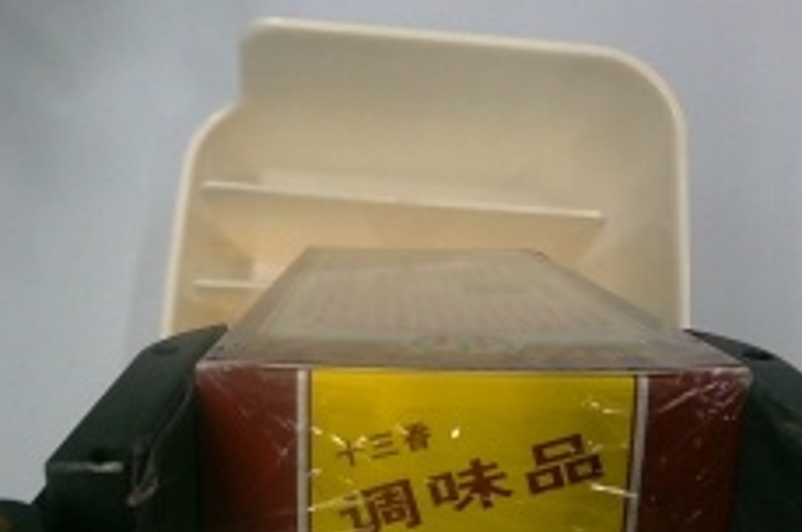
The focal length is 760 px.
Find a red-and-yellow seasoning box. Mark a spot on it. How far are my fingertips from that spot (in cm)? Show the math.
Where the fingertips would meet: at (433, 393), depth ≈ 11.2 cm
Red-and-yellow seasoning box: at (460, 411), depth ≈ 7.1 cm
Ahead = object depth − fingertip depth = 7.1 − 11.2 = -4.1 cm
Right of the fingertips ≈ -0.1 cm
Down from the fingertips ≈ -0.1 cm
Straight-line distance = √(ahead² + right² + down²) = √((-4.1)² + (-0.1)² + (-0.1)²) = 4.1 cm
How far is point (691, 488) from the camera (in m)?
0.07
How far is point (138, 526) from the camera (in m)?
0.06
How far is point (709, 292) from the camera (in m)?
0.30
